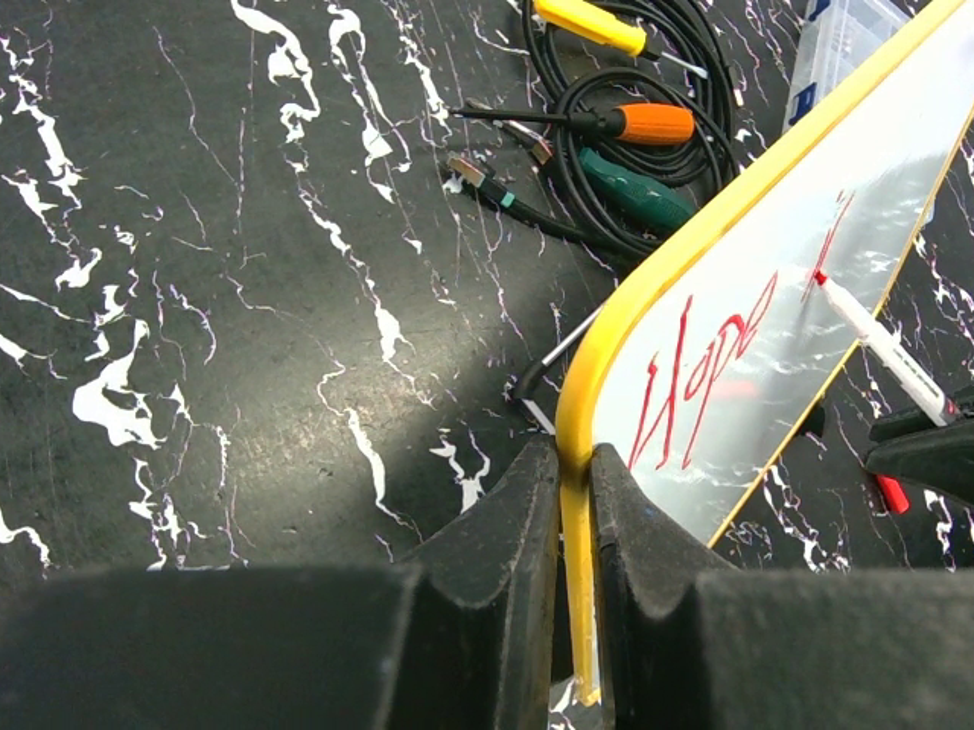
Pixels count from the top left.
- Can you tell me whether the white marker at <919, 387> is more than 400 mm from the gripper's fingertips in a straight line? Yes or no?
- No.
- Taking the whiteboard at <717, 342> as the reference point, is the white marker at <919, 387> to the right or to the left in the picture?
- Right.
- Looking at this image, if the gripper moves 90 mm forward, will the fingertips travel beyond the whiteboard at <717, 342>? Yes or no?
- Yes.
